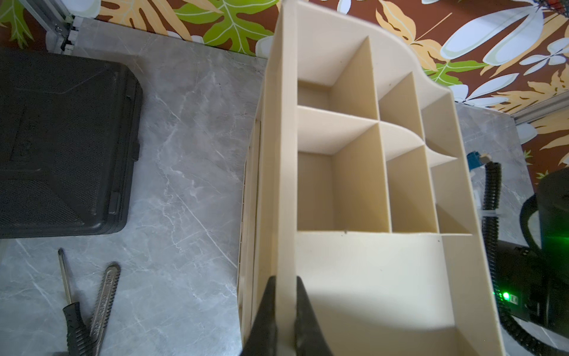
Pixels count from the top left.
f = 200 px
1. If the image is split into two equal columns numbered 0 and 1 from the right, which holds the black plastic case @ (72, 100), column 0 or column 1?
Column 1.
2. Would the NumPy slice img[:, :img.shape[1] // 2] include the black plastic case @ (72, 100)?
Yes.
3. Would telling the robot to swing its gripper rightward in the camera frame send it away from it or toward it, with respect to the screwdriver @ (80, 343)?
Away from it.
